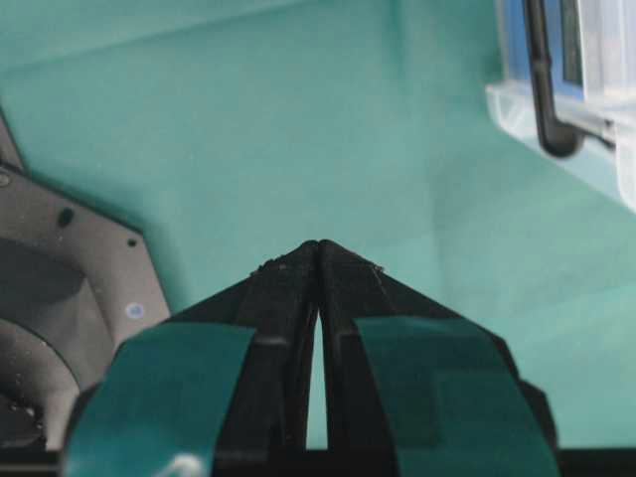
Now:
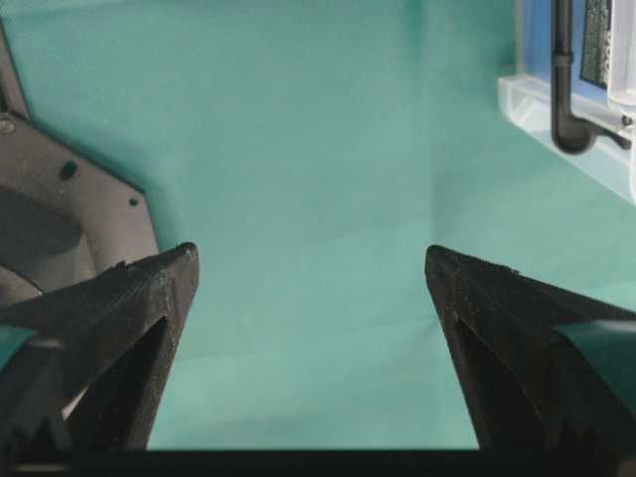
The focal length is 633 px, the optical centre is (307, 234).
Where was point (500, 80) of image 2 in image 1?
[488, 88]
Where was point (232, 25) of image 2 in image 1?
[213, 60]
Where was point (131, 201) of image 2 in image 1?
[130, 242]
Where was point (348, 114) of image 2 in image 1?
[338, 137]
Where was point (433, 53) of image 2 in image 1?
[417, 68]
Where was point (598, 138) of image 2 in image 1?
[586, 141]
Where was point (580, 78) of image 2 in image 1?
[564, 81]
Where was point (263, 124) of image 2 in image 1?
[254, 154]
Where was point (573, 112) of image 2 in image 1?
[558, 117]
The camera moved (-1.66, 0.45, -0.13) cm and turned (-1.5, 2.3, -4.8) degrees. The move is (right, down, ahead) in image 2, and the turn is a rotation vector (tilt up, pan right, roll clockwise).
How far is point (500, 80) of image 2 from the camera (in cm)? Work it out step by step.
Match in image 1: (488, 88)
Lens distortion: small
With the camera's turn undone = (488, 88) rotated by (1.5, -2.3, 4.8) degrees = (474, 87)
Parallax in x = 474 − 500 = -26 px
Pixels from centre = 474 − 307 = 167 px
Depth = (focal length × move right − pixels from centre × move ahead) ÷ parallax = (633 × (-1.66) − 167 × (-0.13)) ÷ (-26) = (-1050.78 − (-21.71)) ÷ (-26) = -1029.07 ÷ (-26) = 39.6 cm
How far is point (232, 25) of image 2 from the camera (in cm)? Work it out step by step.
Match in image 1: (213, 60)
Lens distortion: small
With the camera's turn undone = (213, 60) rotated by (1.5, -2.3, 4.8) degrees = (202, 32)
Parallax in x = 202 − 232 = -30 px
Pixels from centre = 202 − 307 = -105 px
Depth = (focal length × move right − pixels from centre × move ahead) ÷ parallax = (633 × (-1.66) − (-105) × (-0.13)) ÷ (-30) = (-1050.78 − 13.65) ÷ (-30) = -1064.43 ÷ (-30) = 35.5 cm
